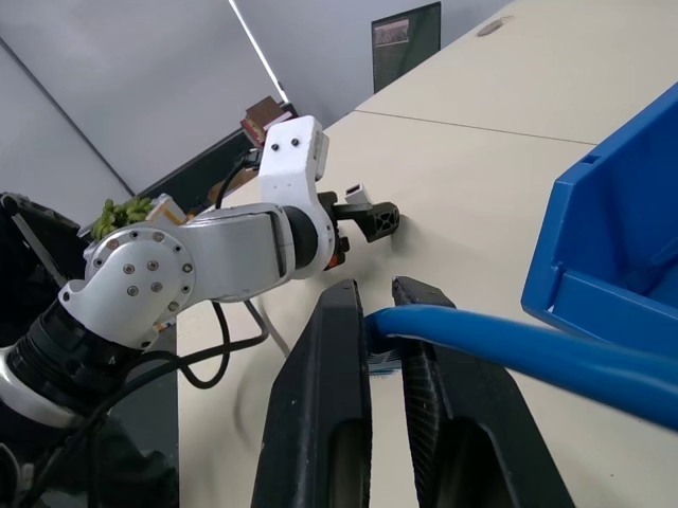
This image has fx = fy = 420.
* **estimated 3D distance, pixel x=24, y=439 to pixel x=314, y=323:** 237 mm
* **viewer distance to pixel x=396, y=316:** 73 mm
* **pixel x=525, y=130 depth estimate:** 378 mm
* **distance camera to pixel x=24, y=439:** 223 mm
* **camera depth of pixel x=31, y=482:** 225 mm
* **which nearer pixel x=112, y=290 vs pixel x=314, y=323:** pixel x=314, y=323
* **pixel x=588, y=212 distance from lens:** 162 mm
